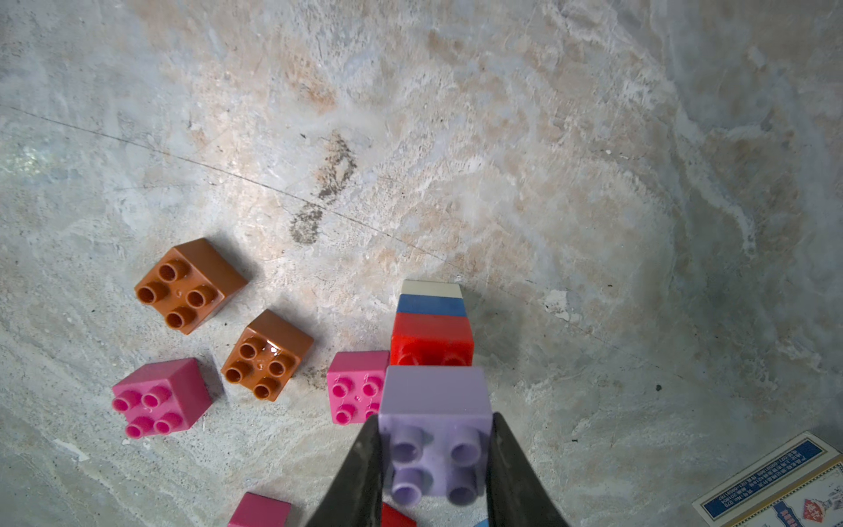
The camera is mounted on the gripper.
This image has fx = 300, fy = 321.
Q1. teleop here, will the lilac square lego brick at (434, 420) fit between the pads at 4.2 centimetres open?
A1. yes

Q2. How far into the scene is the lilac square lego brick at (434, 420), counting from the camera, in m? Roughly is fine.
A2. Around 0.08 metres.

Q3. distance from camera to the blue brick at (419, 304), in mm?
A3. Close to 137 millimetres.

